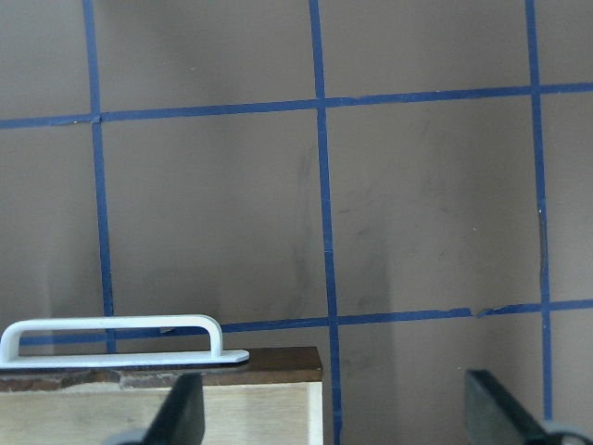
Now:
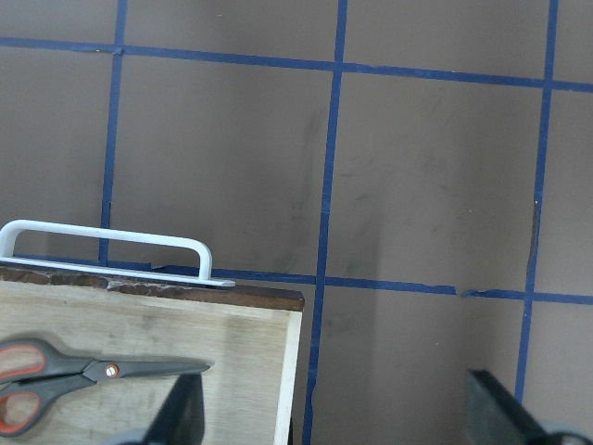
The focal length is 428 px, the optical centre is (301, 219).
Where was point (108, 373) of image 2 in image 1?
out of view
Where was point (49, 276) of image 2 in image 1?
[59, 381]
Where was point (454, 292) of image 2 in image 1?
[469, 314]
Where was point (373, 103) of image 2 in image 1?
[361, 135]
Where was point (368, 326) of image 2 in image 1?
[387, 360]
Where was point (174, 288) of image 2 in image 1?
[188, 375]
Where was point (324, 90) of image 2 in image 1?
[310, 129]
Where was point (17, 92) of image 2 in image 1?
out of view
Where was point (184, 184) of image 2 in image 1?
[182, 243]
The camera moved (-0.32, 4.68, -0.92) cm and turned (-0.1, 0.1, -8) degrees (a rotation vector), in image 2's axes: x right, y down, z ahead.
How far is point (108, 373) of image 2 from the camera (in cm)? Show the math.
Same point in image 1: out of view, so can't triangulate
Depth ≈ 35.8 cm
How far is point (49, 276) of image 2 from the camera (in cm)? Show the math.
Same point in image 1: (59, 381)
Lens distortion: small
Without the rotation = (59, 381) rotated by (0.1, -0.1, 8) degrees = (38, 345)
Parallax in y = 345 − 276 = 69 px
Pixels from centre = 345 − 219 = 126 px
Depth = (focal length × move down − pixels from centre × move ahead) ÷ parallax = (428 × 4.68 − 126 × (-0.92)) ÷ 69 = (2003.04 − (-115.92)) ÷ 69 = 2118.96 ÷ 69 = 30.7 cm
